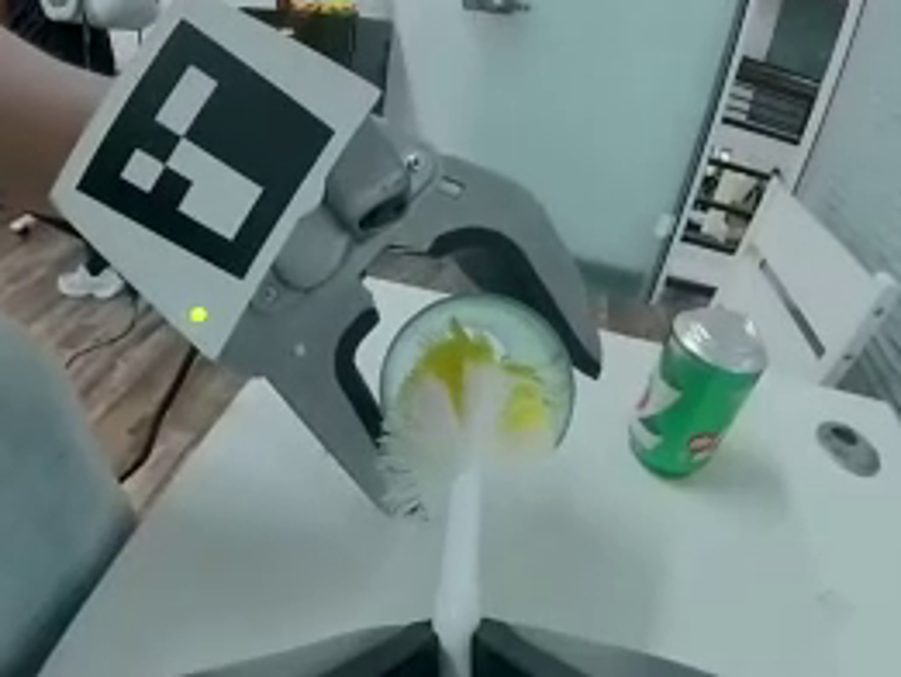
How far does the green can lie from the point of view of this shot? 0.297 metres
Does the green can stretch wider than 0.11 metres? no
